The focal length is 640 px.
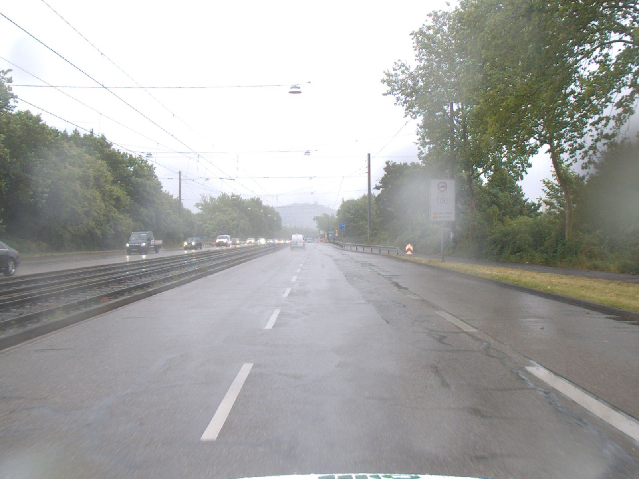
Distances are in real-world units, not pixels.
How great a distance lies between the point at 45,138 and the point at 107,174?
77.8 feet

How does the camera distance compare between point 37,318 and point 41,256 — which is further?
point 41,256

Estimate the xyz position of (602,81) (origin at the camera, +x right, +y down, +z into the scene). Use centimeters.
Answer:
(866, -463, 1953)

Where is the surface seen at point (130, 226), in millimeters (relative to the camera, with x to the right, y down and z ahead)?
(-22567, -1451, 77673)

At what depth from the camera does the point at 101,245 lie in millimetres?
74033

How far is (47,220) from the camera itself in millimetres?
58809

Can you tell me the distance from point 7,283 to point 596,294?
1901 cm

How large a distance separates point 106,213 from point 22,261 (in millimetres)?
46715

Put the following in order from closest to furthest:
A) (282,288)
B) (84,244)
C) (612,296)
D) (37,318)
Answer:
1. (37,318)
2. (612,296)
3. (282,288)
4. (84,244)

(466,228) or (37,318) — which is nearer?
(37,318)

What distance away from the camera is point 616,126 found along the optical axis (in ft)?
83.1

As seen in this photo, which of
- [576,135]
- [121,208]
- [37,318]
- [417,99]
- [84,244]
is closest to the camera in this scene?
[37,318]

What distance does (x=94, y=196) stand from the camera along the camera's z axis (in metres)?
68.1

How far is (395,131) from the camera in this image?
124 ft

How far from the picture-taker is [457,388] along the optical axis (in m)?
6.71

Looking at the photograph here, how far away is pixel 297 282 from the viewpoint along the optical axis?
2207 cm

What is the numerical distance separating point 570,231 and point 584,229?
77 cm

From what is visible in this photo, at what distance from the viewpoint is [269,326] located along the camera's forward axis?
11.3 meters

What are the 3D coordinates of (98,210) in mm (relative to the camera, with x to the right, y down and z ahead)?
(-23901, -2990, 70365)

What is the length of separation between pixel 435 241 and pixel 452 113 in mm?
12859

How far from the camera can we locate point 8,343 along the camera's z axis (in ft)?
29.4

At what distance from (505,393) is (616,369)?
7.06ft

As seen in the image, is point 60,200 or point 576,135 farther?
point 60,200
